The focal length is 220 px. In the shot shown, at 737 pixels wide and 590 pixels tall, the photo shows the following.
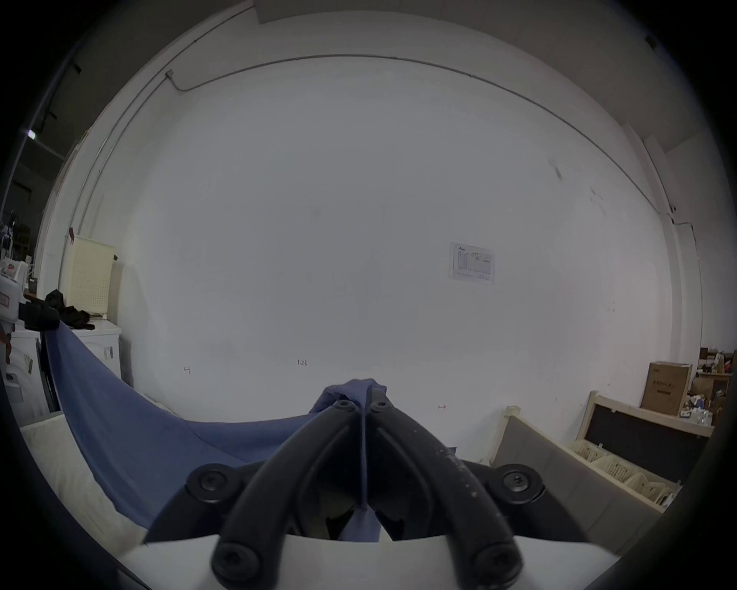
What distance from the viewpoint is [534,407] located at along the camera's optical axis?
0.834 meters

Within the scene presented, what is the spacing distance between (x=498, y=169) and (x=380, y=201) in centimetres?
73.6

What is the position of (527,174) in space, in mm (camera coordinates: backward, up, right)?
(-949, 729, 956)

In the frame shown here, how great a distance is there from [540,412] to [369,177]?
4.935 feet

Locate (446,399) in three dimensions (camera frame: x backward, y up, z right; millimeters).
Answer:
(-842, -452, 336)

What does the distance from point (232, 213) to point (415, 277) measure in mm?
920

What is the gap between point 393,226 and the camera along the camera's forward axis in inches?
35.42

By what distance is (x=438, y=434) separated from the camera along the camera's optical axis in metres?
0.823

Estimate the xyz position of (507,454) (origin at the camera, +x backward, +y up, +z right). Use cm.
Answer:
(-64.0, -68.0, 59.1)

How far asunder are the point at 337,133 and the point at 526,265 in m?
1.184

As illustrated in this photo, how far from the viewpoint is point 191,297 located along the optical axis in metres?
0.855

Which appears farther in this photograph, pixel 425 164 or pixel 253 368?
pixel 425 164

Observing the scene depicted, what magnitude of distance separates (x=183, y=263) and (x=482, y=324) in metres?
1.502

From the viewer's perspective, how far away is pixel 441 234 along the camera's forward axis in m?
0.903

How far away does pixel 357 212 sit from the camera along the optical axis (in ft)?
2.950

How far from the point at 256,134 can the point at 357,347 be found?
129.5cm

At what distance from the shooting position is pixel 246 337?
0.844m

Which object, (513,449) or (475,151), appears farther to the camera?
(475,151)

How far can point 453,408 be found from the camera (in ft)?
2.749

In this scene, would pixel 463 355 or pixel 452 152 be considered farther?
pixel 452 152

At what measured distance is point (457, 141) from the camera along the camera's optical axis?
95.2cm
